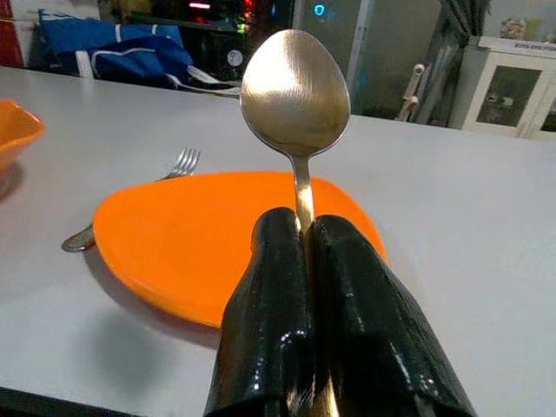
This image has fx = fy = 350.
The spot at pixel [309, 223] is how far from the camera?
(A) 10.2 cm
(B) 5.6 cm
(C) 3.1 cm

(A) 10.2 cm

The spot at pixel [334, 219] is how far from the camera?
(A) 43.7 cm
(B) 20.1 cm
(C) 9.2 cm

(C) 9.2 cm

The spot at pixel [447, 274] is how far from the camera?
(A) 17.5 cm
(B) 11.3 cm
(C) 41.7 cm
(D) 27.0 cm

(D) 27.0 cm

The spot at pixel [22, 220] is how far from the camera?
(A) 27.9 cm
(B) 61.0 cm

(A) 27.9 cm

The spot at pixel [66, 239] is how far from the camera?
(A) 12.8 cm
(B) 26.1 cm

(B) 26.1 cm

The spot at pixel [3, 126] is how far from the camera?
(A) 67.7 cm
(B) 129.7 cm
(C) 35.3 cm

(C) 35.3 cm

